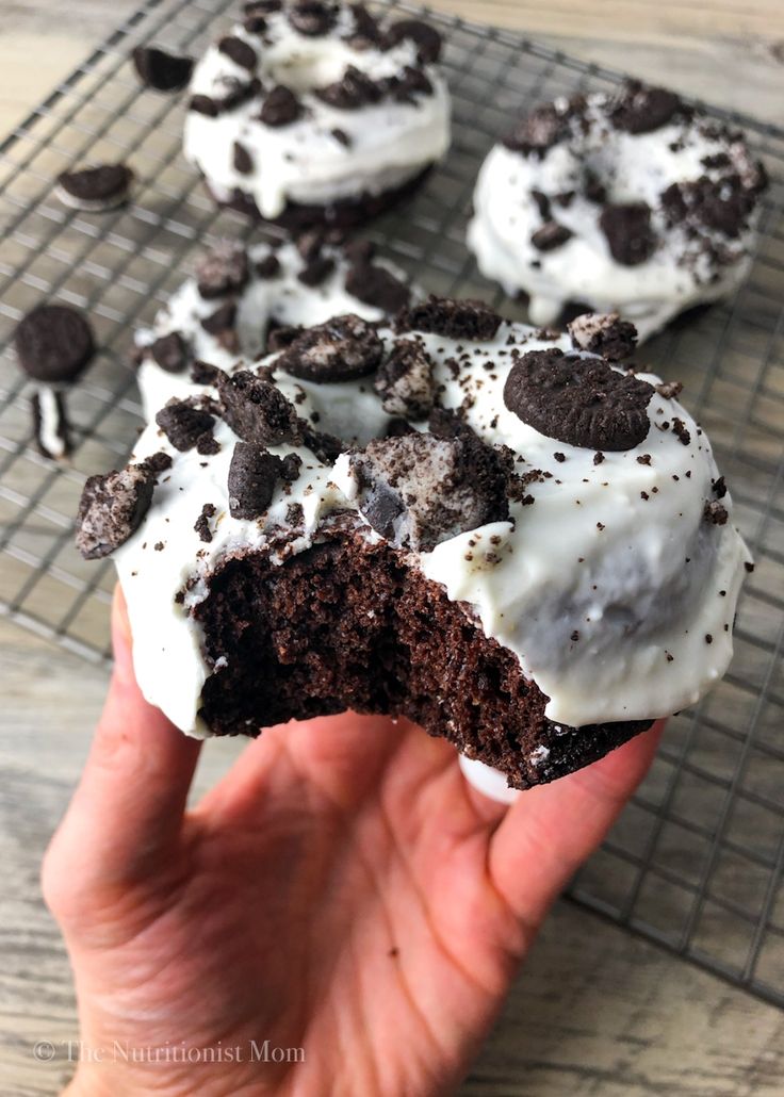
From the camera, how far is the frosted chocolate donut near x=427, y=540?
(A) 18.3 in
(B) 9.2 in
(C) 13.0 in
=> B
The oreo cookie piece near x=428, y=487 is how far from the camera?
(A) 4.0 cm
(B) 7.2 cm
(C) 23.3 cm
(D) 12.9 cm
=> C
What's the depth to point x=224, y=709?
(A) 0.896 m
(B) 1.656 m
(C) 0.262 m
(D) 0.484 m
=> C
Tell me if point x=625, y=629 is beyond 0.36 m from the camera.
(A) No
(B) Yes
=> A
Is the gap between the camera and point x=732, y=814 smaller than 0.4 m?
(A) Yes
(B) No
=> A
